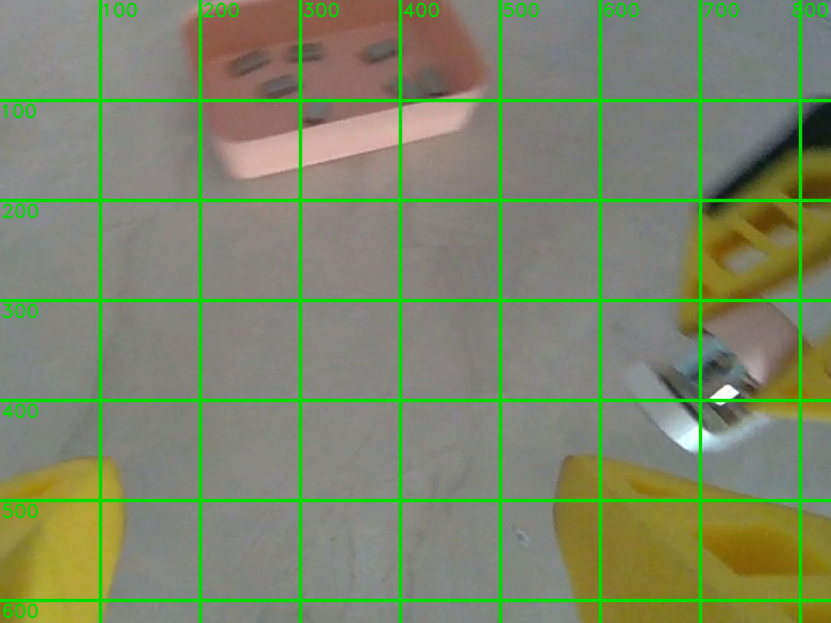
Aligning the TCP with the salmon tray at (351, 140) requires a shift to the right.
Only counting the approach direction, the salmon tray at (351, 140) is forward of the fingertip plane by 31.8 cm.
